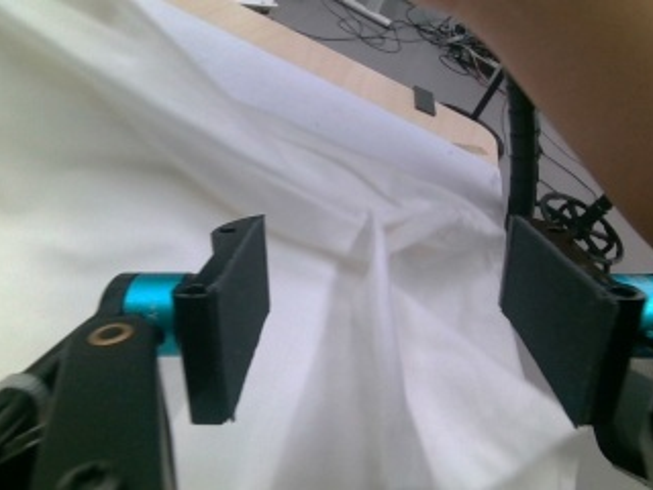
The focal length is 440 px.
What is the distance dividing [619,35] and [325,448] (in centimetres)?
19.4

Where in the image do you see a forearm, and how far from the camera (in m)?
(631, 133), 0.178 m

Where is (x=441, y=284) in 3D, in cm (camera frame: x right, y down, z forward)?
(5.9, 2.0, 22.5)

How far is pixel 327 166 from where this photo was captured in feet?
0.831

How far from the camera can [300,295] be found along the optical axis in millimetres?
187

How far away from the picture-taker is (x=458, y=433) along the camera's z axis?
0.552 feet

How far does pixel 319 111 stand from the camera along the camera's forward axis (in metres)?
0.293

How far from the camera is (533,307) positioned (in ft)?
0.315

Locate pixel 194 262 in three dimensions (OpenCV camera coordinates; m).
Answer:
(-0.053, 0.007, 0.183)

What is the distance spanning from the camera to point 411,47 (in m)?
2.298

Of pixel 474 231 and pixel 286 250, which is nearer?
pixel 286 250

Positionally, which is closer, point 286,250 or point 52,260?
point 52,260

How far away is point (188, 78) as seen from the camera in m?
0.264

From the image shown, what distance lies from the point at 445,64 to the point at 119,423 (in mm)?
2556

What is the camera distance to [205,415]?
0.265 ft

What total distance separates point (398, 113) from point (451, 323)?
0.702 ft

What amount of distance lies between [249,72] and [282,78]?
2.3 cm

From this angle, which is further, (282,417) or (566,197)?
(566,197)

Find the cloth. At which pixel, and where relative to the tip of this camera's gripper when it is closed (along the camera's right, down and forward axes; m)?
(354, 307), offset (-0.003, 0.021, 0.080)
